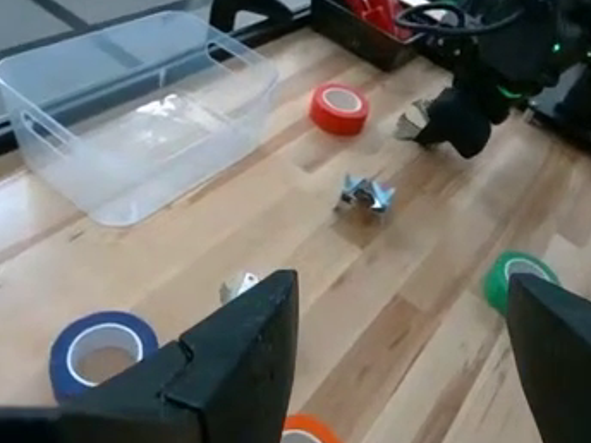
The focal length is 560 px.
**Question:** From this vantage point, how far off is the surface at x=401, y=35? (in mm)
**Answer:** 697 mm

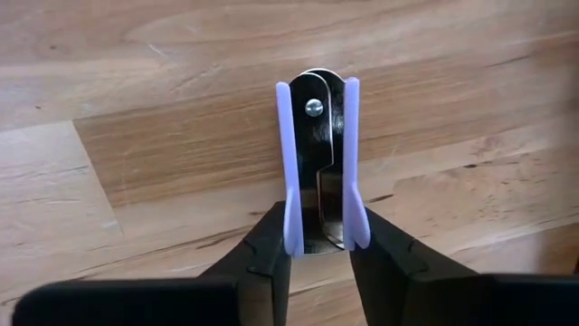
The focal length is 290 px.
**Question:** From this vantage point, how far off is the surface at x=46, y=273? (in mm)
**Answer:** 99 mm

